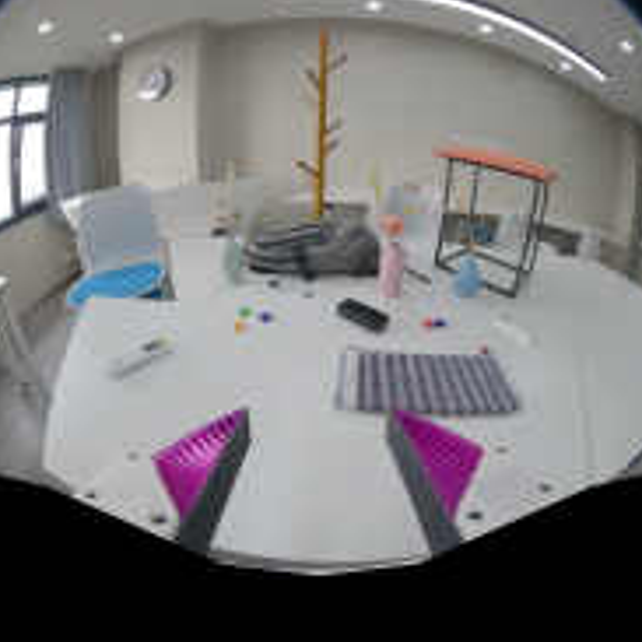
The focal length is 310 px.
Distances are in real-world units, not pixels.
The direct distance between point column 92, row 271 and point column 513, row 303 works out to 1.754 m.
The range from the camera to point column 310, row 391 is 0.550 m.
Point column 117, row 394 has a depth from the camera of 0.491 m.
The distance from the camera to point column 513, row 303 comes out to 0.870 m.
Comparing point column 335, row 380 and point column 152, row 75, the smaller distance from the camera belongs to point column 335, row 380.
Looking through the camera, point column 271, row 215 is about 2.991 m away.
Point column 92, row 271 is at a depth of 1.148 m.
